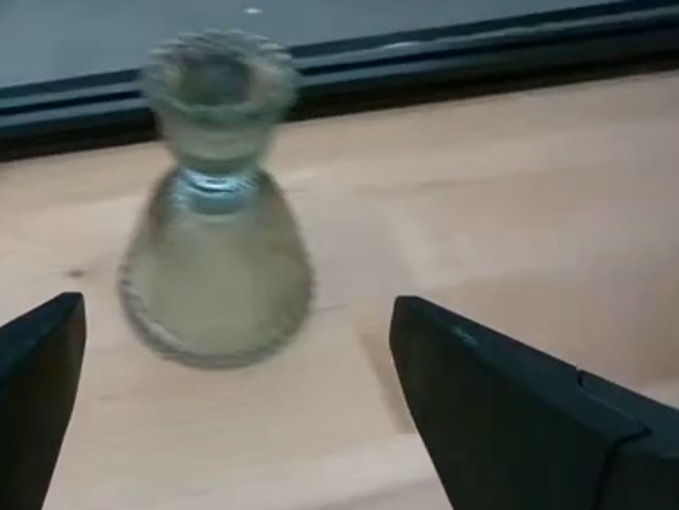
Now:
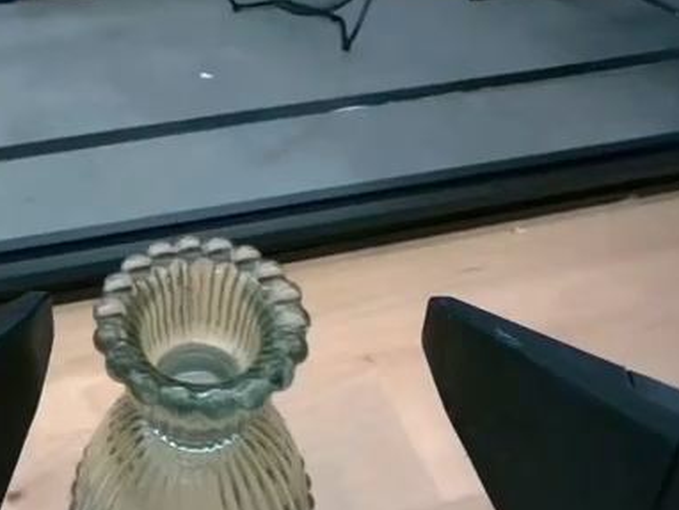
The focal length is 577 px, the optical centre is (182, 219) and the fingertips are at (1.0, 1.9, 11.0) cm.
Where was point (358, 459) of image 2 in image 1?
[357, 257]
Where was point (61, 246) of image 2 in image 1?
[116, 96]
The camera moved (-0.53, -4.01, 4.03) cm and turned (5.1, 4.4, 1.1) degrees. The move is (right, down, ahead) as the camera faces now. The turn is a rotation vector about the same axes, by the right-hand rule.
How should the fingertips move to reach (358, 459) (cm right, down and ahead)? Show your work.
In image 1: (357, 257)
Lens distortion: small
Without the rotation = (357, 257) rotated by (-5.1, -4.4, -1.1) degrees = (312, 305)
Shift in y = 305 - 459 = -154 px
Pixels from centre = 305 - 219 = 86 px
Depth = (focal length × move down - pixels from centre × move ahead) / shift = (577 × (-4.01) - 86 × 4.03) / (-154) = (-2313.77 - 346.58) / (-154) = -2660.35 / (-154) = 17.3 cm
Right of the camera = (x - centre x) × depth / focal length = (358 - 182) × 17.3 / 577 = 5.3 cm
Down from the camera = (y - centre y) × depth / focal length = (459 - 219) × 17.3 / 577 = 7.2 cm
From the fingertips = (right, down, depth) - fingertips = (5.3, 7.2, 17.3) - (1.0, 1.9, 11.0) = (4.3, 5.3, 6.3) cm
If I closed now, would that point be between the fingertips? no
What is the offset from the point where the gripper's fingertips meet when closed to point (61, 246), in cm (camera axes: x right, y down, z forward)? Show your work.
In image 1: (116, 96)
Lens distortion: small
Without the rotation = (116, 96) rotated by (-5.1, -4.4, -1.1) degrees = (70, 149)
Shift in y = 149 - 246 = -97 px
Pixels from centre = 149 - 219 = -70 px
Depth = (focal length × move down - pixels from centre × move ahead) / shift = (577 × (-4.01) - (-70) × 4.03) / (-97) = (-2313.77 - (-282.1)) / (-97) = -2031.67 / (-97) = 20.9 cm
Right of the camera = (x - centre x) × depth / focal length = (61 - 182) × 20.9 / 577 = -4.4 cm
Down from the camera = (y - centre y) × depth / focal length = (246 - 219) × 20.9 / 577 = 1.0 cm
From the fingertips = (right, down, depth) - fingertips = (-4.4, 1.0, 20.9) - (1.0, 1.9, 11.0) = (-5.4, -0.9, 9.9) cm
If I closed now, would that point be between the fingertips? no
